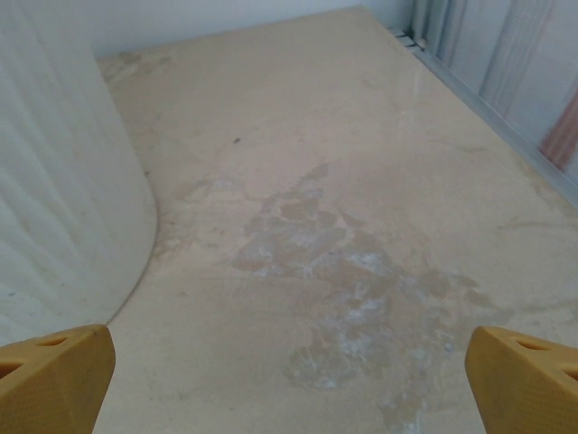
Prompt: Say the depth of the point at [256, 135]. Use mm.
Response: 333 mm.

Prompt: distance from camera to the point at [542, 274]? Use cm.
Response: 21.7 cm.

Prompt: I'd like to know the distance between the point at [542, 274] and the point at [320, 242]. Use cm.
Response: 13.9 cm.

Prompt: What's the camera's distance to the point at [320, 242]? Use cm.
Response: 24.8 cm.

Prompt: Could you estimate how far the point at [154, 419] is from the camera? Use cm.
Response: 18.5 cm.

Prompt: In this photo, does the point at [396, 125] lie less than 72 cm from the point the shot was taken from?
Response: Yes.

